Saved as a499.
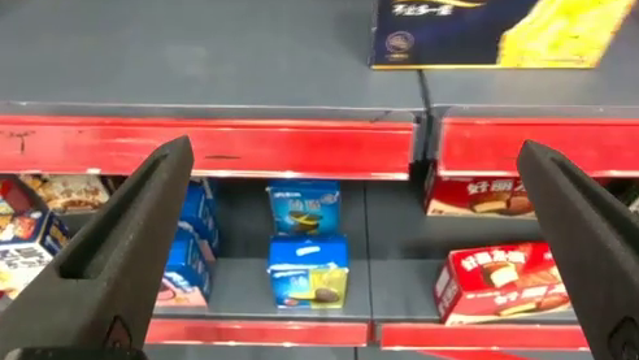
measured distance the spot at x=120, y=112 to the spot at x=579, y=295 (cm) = 27
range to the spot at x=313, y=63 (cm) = 30
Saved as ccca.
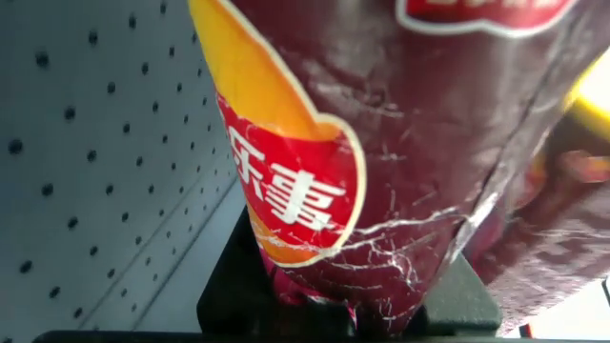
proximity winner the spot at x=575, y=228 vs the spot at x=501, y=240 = spot at x=575, y=228
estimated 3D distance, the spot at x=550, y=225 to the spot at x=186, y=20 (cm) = 22
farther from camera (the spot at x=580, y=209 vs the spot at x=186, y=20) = spot at x=186, y=20
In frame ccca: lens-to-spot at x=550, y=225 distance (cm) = 14
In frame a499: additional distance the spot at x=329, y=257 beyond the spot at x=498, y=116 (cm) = 26
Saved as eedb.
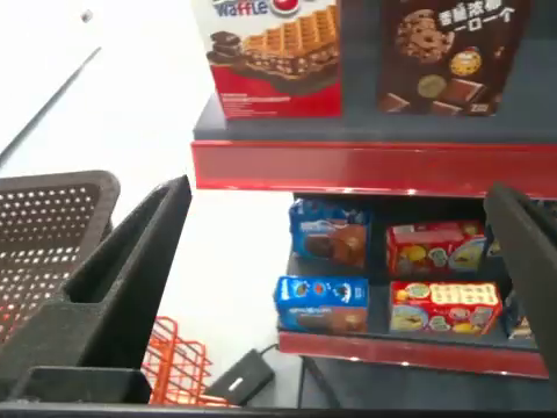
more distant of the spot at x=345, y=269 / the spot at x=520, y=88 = spot at x=345, y=269
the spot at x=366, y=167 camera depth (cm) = 27
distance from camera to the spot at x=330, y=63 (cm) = 25
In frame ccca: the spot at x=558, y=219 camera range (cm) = 13
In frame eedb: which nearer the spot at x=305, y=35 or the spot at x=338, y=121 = spot at x=305, y=35
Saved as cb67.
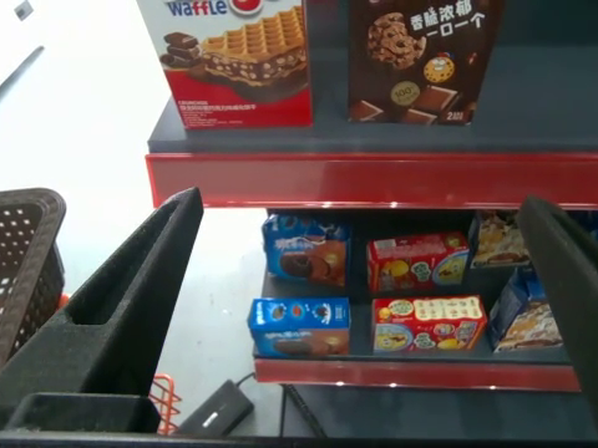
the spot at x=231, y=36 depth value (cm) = 24
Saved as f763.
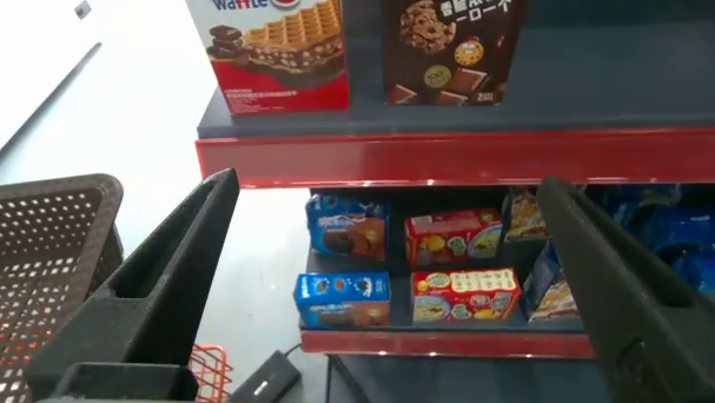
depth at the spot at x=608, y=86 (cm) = 29
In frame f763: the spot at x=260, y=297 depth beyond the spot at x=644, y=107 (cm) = 91
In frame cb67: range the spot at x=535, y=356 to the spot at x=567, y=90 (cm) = 38
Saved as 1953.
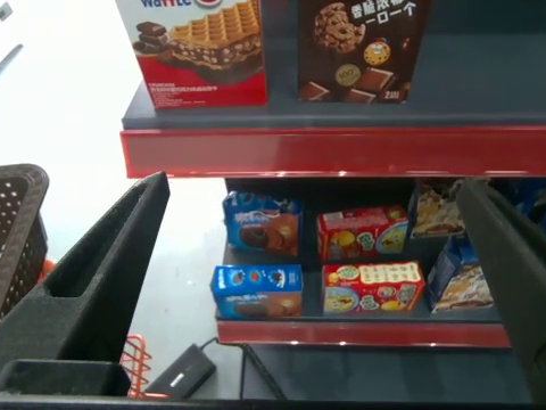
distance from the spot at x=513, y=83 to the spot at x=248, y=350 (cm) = 81
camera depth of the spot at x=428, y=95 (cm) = 29
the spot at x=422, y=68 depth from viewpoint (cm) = 32
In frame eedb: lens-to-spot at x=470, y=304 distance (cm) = 47
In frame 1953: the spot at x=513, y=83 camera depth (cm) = 30
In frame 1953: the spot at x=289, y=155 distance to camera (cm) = 29
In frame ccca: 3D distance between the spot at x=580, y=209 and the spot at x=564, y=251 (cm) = 2
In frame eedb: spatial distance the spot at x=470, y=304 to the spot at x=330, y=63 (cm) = 38
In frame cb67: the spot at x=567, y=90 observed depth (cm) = 29
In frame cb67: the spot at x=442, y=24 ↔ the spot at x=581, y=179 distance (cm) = 14
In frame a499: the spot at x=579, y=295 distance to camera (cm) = 9
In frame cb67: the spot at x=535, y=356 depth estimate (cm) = 52
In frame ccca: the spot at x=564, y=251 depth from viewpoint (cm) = 14
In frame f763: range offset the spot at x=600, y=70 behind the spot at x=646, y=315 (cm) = 23
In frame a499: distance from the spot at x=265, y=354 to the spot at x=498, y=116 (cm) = 75
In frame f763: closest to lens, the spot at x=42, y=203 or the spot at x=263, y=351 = spot at x=42, y=203
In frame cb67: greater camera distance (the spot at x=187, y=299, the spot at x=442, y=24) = spot at x=187, y=299
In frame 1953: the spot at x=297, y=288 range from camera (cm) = 52
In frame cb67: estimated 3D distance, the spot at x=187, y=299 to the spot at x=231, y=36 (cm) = 110
